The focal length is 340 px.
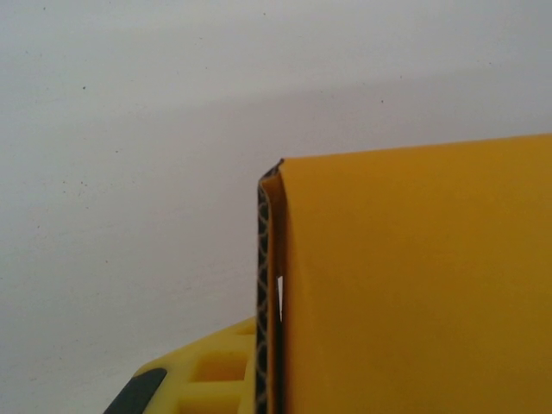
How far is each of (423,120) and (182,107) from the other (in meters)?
0.166

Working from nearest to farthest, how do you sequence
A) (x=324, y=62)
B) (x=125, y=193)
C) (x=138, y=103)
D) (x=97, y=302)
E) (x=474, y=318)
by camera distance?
(x=474, y=318) < (x=97, y=302) < (x=125, y=193) < (x=138, y=103) < (x=324, y=62)

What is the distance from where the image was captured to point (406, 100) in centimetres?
24.2

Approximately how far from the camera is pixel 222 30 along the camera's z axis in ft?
0.808

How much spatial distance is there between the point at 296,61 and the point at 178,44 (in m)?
0.085

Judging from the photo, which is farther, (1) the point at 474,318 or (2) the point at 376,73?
(2) the point at 376,73

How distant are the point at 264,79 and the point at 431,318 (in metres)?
0.206

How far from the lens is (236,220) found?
0.199 m

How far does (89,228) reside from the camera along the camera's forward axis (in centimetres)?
18.9

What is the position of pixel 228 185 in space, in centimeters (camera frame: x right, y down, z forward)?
(-2.8, -1.3, 20.6)

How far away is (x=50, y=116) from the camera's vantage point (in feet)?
0.688

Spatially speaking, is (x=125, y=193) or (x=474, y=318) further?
(x=125, y=193)

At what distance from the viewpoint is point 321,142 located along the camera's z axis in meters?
0.223

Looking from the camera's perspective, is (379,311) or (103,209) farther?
(103,209)

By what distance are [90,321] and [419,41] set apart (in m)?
0.295

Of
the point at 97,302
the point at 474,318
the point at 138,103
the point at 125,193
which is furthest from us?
the point at 138,103

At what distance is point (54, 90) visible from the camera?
0.216 metres

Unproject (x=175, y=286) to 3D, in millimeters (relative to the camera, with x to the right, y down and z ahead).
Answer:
(-53, 43, 183)

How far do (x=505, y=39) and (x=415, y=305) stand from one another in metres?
0.303

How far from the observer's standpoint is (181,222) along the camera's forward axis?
19.5cm

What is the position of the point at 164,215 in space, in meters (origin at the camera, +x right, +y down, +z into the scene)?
(-0.063, 0.005, 0.196)

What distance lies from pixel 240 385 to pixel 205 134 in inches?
7.02

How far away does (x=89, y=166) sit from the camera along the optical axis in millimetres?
201
